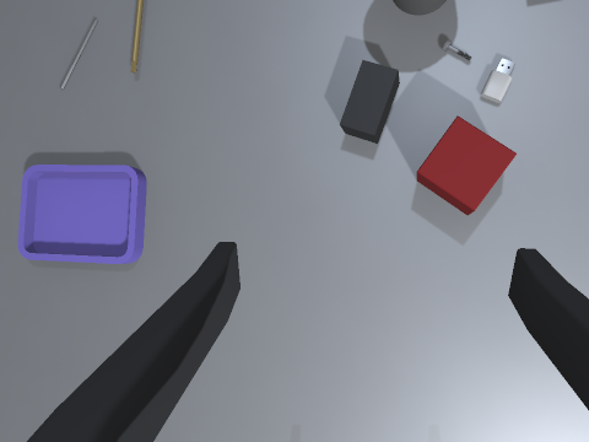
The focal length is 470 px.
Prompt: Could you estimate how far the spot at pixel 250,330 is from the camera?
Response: 0.422 metres

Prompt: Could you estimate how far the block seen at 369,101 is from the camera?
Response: 0.375 metres

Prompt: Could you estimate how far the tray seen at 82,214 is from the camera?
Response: 0.470 metres

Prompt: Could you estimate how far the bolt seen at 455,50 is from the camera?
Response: 0.383 metres

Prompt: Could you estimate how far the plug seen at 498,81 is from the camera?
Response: 0.371 metres

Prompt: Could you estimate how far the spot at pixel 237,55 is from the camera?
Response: 0.441 metres

